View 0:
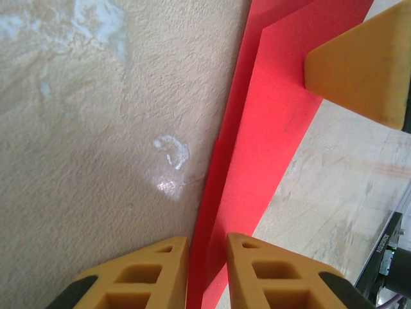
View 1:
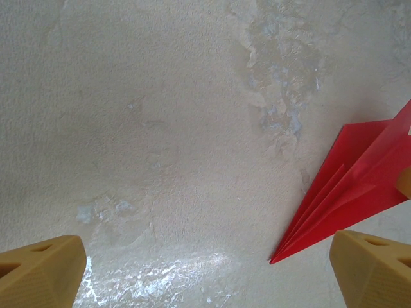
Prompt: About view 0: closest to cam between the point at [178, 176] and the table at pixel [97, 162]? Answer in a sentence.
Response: Pretty sure it's the table at pixel [97, 162].

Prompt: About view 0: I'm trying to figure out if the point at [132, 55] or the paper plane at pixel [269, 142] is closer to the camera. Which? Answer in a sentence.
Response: Pretty sure it's the point at [132, 55].

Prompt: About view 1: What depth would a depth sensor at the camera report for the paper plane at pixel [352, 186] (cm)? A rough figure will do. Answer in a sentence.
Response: I'd say 22 cm.

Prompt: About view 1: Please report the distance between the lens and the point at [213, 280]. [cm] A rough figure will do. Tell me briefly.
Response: Close to 17 cm.

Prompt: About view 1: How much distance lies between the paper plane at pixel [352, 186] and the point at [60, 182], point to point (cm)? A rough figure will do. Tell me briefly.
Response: Somewhere around 22 cm.

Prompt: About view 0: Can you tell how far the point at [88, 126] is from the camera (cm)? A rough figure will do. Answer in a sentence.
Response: That's 6 cm.

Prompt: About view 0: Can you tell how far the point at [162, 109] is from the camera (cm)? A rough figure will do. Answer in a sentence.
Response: It's roughly 8 cm from the lens.

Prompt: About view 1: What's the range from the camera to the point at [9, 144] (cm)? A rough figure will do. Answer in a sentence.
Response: Its depth is about 11 cm.

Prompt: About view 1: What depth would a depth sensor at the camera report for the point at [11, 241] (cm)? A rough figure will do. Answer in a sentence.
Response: I'd say 11 cm.

